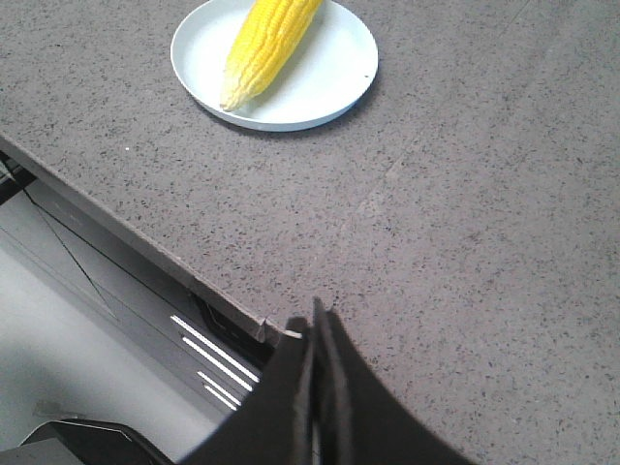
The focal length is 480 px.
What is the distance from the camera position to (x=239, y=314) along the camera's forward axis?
0.320m

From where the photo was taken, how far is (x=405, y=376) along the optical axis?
11.78 inches

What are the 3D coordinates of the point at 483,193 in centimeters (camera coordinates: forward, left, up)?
(38.2, -14.1, 2.2)

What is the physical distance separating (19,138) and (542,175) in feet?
1.383

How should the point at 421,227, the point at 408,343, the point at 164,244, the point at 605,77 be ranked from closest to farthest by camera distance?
1. the point at 408,343
2. the point at 164,244
3. the point at 421,227
4. the point at 605,77

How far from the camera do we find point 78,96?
40.8cm

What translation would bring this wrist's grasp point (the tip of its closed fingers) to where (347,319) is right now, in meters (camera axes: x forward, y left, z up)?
(0.200, -0.024, -0.033)

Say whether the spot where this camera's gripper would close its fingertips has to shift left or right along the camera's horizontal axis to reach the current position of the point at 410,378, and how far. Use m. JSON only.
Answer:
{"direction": "right", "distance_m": 0.061}

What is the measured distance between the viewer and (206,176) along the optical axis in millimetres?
372

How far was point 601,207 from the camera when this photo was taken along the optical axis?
1.252 feet

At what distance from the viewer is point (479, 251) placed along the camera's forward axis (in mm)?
352

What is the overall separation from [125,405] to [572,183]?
102.5 centimetres

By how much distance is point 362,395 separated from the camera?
7.8 centimetres

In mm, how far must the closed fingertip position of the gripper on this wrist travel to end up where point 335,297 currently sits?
209

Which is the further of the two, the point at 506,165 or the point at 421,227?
the point at 506,165

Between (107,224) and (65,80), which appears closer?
(107,224)

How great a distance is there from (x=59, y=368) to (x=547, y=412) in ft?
3.621

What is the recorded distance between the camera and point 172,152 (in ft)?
1.254

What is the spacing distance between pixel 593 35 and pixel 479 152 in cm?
23.3

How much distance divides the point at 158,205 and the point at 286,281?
0.112m

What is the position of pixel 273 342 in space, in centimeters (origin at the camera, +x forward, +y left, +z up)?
(33.1, 2.3, -8.4)

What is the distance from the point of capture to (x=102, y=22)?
0.462m

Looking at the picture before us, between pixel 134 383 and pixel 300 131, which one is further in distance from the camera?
pixel 134 383

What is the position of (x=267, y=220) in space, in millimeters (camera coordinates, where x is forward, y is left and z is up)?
(354, 29, 1)

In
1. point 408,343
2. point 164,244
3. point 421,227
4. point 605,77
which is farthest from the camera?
point 605,77

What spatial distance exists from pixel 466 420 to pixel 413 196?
16.5cm

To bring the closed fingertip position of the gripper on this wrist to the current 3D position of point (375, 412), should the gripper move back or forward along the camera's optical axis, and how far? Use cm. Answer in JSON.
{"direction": "back", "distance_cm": 4.3}
